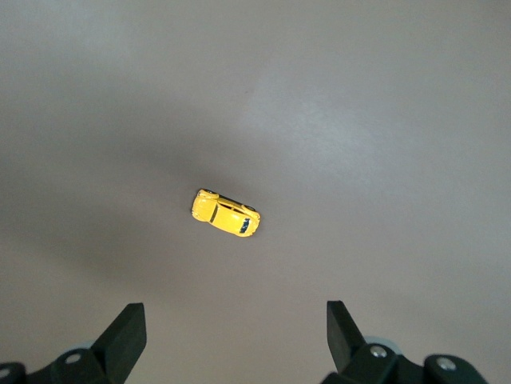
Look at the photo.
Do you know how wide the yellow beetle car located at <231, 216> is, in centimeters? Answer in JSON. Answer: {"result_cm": 4.6}
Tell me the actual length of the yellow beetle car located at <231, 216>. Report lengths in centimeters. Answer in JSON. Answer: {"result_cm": 10.3}
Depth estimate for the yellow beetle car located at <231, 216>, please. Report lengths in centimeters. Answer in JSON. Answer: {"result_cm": 45.6}
